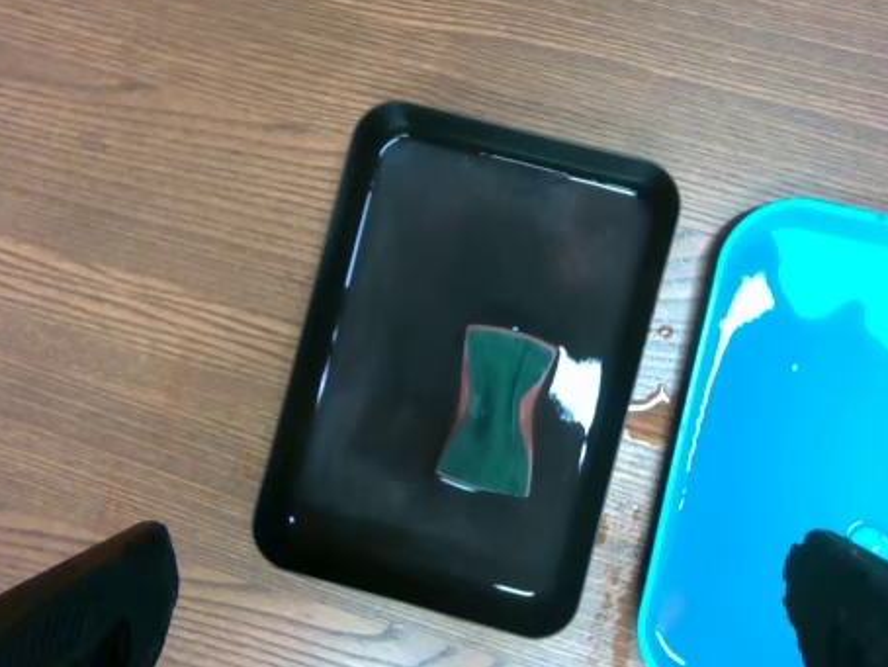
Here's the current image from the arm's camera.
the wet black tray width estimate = 199 millimetres
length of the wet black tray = 292 millimetres
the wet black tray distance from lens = 389 millimetres
